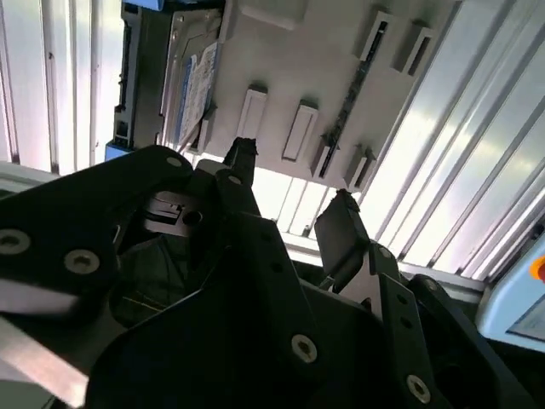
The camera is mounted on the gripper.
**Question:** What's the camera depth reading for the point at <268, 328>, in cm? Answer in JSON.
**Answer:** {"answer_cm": 6.4}

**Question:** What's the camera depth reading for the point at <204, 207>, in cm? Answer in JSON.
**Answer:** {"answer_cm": 10.8}

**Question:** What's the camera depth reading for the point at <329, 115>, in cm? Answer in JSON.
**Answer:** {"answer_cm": 30.8}

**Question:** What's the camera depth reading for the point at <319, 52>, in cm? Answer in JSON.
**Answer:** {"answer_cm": 28.1}

